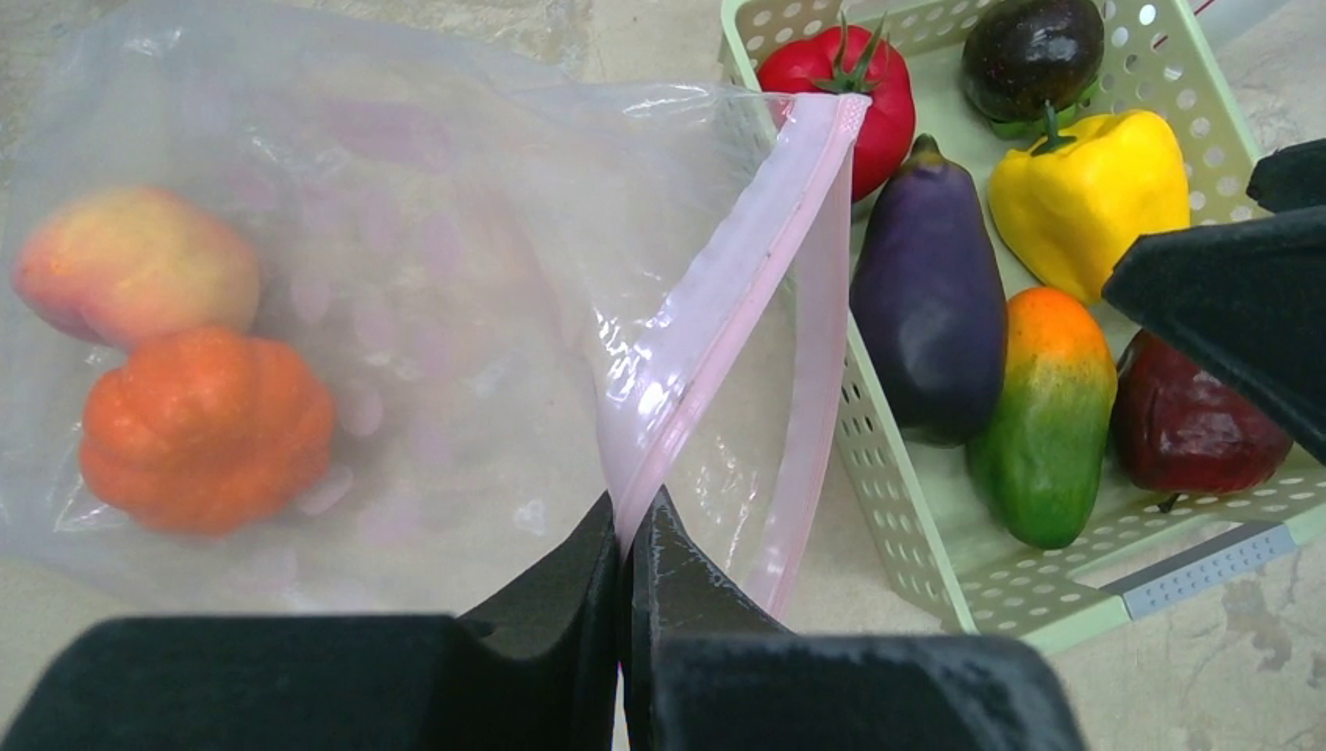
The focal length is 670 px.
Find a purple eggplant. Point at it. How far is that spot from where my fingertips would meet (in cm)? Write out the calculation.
Where the fingertips would meet: at (637, 492), depth ≈ 14.8 cm
Purple eggplant: at (928, 288), depth ≈ 28.2 cm
Forward = object depth - fingertip depth = 28.2 - 14.8 = 13.4 cm
Right of the fingertips ≈ 11.5 cm
Down from the fingertips ≈ -6.3 cm
Distance = sqrt(forward^2 + right^2 + down^2) = sqrt(13.4^2 + 11.5^2 + (-6.3)^2) = 18.7 cm
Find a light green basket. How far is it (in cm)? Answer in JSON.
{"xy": [1001, 587], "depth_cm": 29.5}
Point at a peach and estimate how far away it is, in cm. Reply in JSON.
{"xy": [135, 269], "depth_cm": 24.8}
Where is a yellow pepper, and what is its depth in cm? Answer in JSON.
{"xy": [1089, 191], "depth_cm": 29.9}
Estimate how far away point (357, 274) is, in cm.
32.5
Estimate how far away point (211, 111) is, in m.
0.328
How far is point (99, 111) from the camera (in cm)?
32.2
